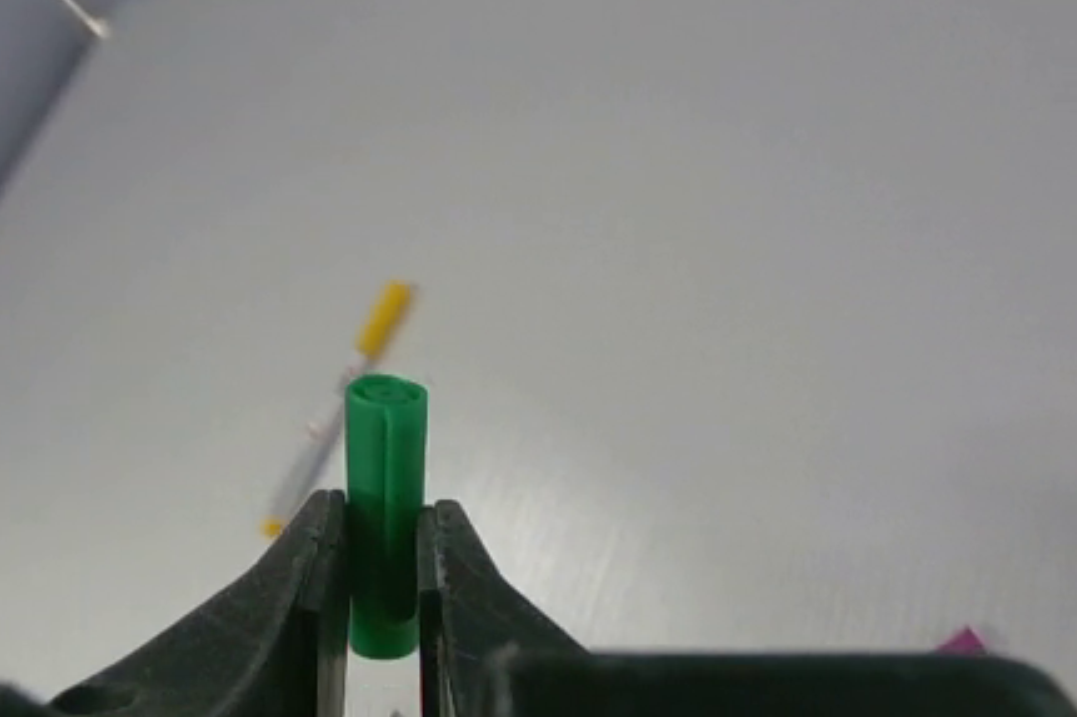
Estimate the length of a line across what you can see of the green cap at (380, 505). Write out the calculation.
Physical size ≈ 4.3 cm
Endpoints: (373, 658), (387, 376)
Size in pixels = √((387 − 373)² + (658 − 376)²) = 282 px
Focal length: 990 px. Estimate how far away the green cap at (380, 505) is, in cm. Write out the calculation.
Distance = focal length × physical size / size in pixels = 990 × 4.3 / 282 = 15.1 cm
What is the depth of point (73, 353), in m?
0.62
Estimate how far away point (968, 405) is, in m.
0.34
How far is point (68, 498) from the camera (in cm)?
54.9
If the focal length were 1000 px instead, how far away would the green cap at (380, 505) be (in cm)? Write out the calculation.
Distance = focal length × physical size / size in pixels = 1000 × 4.3 / 282 = 15.2 cm
